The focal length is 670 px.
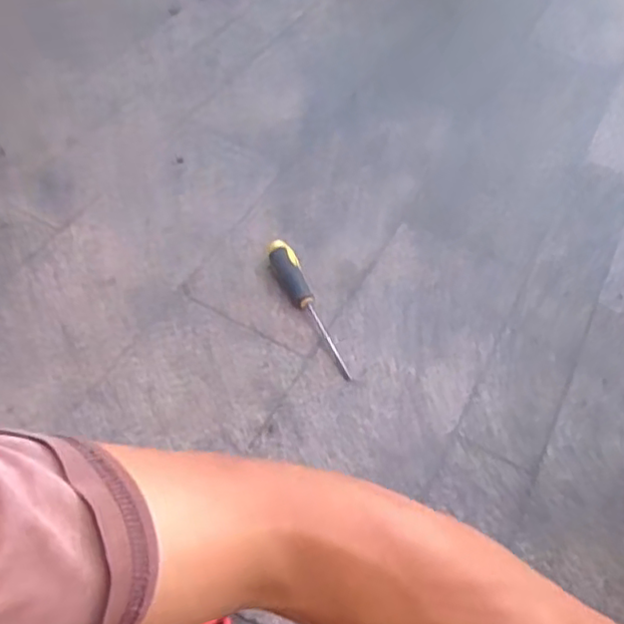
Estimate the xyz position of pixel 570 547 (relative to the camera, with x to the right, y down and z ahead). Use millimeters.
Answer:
(277, 253, 714)

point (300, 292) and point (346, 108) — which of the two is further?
point (346, 108)

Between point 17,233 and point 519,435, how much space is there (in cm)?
70.3

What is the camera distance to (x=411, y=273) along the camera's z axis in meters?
0.940

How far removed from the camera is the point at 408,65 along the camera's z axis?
3.990 feet

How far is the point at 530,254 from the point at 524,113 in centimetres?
34.1

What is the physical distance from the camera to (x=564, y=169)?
1.114 metres

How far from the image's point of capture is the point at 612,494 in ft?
2.498

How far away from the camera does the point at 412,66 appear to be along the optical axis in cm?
121.0

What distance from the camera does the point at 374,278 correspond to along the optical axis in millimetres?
932

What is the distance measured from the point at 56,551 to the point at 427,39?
1.215 m

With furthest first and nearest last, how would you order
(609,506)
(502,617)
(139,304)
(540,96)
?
(540,96) → (139,304) → (609,506) → (502,617)

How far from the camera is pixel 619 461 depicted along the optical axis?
787 millimetres

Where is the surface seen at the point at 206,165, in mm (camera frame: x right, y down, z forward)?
(-163, -227, 1035)

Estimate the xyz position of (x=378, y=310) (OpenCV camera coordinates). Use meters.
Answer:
(0.089, -0.002, 0.896)

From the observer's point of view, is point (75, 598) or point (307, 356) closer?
point (75, 598)

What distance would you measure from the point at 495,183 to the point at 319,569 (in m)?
0.902

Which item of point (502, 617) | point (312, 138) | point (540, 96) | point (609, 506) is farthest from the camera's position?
point (540, 96)

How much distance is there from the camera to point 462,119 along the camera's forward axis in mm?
1155

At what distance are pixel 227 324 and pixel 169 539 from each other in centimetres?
59.4

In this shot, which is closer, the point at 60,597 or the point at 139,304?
the point at 60,597

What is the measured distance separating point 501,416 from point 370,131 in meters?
0.531

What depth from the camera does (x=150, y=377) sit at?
0.797m
